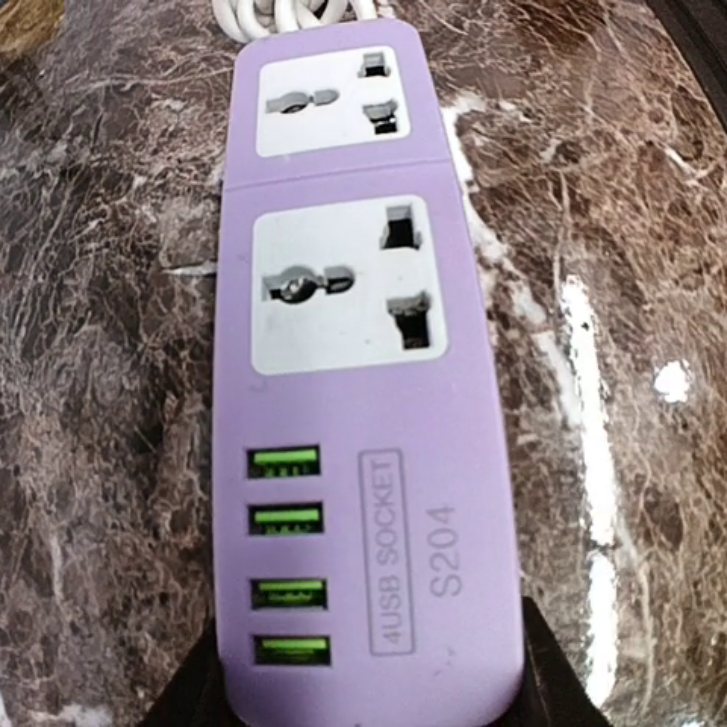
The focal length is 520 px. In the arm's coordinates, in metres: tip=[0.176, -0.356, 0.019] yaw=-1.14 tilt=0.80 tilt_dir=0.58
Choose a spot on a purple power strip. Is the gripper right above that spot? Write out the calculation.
Purple power strip: pixel (411, 635)
Spot straight below the gripper: (342, 640)
Error right in the picture ≈ 0.014 m
Error up in the picture ≈ 0.004 m
Picture right, in the arm's axes = (cos(yaw), sin(yaw)) = (cos(-1.14), sin(-1.14)) = (0.418, -0.909)
Picture up, in the arm's axes = (-sin(yaw), cos(yaw)) = (0.909, 0.418)
Move = error right · picture right + error up · picture up = 0.014 · (0.418, -0.909) + 0.004 · (0.909, 0.418) = (0.009, -0.011) m
New position = tip + move = (0.176, -0.356) + (0.009, -0.011) = (0.185, -0.367) m
Distance to move = √(0.009² + (-0.011)²) = 0.014 m
Lined up (within 0.02 m)? 0.014 < 0.02, so yes
